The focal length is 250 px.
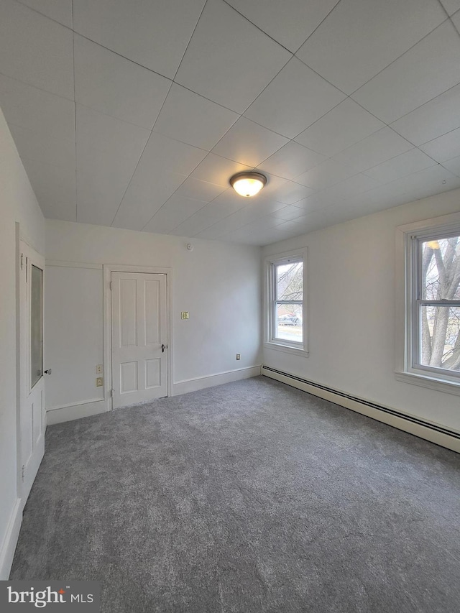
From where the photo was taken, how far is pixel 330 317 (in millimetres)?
3789

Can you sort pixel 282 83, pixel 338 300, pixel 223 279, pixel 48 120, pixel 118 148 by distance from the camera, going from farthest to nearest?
pixel 223 279 > pixel 338 300 > pixel 118 148 > pixel 48 120 > pixel 282 83

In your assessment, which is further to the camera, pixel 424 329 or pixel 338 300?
pixel 338 300

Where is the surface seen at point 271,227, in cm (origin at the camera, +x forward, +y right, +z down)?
(381, 63, -121)

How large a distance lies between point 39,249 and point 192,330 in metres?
2.39

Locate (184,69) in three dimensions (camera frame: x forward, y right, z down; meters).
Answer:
(1.19, -0.22, -1.13)

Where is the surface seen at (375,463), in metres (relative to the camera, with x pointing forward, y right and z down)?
(2.37, 1.39, 1.49)

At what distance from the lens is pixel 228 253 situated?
15.4ft

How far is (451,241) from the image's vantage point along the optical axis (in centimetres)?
266

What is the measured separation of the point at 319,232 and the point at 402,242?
125cm

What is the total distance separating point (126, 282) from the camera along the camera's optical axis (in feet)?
12.2

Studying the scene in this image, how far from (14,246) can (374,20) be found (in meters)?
2.34

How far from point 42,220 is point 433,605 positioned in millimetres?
4437

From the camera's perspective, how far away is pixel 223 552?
1.51 meters

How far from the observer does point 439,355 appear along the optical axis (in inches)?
109

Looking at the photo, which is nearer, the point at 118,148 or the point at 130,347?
the point at 118,148

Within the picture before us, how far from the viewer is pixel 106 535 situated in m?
1.64

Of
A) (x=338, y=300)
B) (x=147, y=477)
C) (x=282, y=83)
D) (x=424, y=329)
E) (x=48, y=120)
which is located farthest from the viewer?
(x=338, y=300)

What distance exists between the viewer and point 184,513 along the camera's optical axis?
1.81 meters

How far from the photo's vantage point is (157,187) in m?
2.41

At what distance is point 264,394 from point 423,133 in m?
3.62

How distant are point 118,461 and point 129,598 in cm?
127
